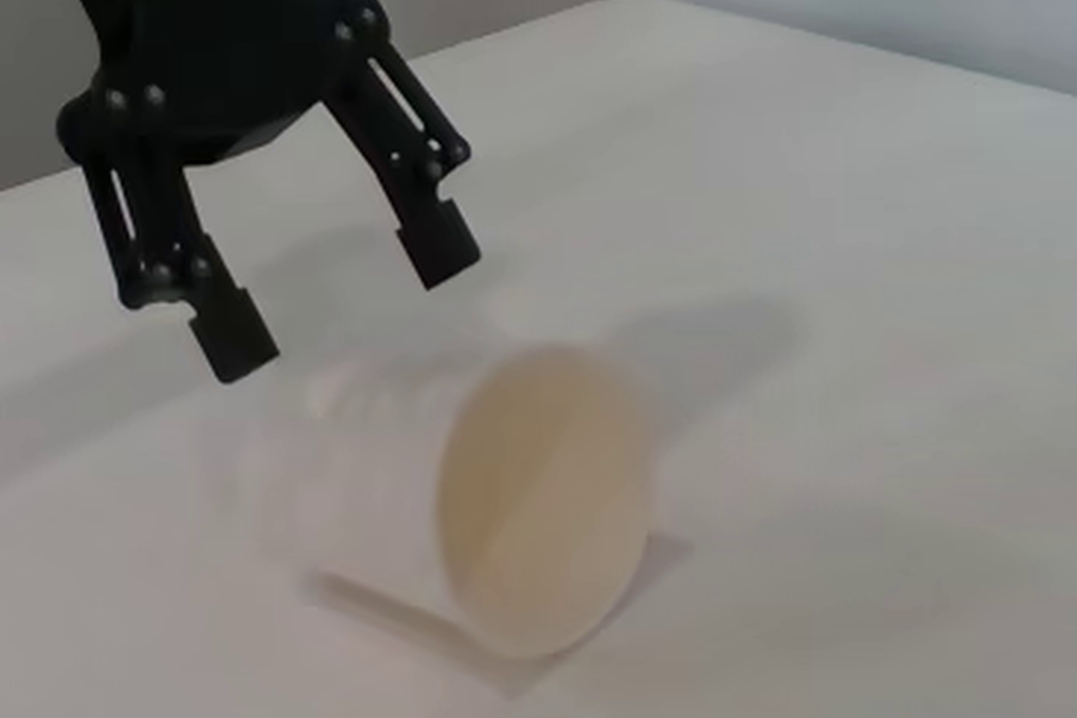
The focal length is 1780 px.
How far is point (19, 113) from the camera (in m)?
1.806
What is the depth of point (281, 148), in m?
0.789
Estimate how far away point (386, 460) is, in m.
0.449
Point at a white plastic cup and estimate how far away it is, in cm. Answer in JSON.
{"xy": [472, 489], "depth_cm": 44.1}
